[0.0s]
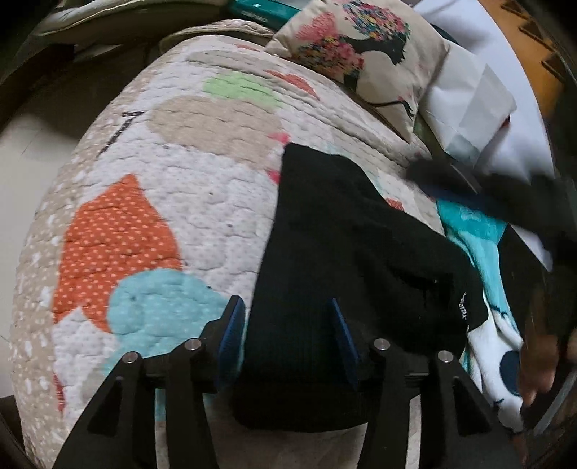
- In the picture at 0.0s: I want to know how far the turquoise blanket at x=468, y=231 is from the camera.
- 29.6cm
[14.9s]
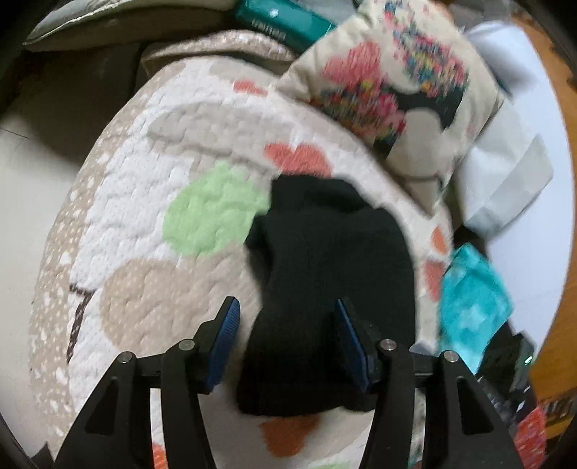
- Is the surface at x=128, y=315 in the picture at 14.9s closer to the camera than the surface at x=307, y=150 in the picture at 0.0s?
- yes
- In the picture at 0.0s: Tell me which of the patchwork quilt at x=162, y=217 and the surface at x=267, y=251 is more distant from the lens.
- the surface at x=267, y=251
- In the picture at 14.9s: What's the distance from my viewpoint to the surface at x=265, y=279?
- 17.1cm
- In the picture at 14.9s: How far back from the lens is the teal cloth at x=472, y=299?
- 29.1cm
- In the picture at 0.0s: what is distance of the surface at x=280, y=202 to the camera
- 16.1cm
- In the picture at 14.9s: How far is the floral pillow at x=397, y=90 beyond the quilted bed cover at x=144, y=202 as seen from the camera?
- 8.2cm
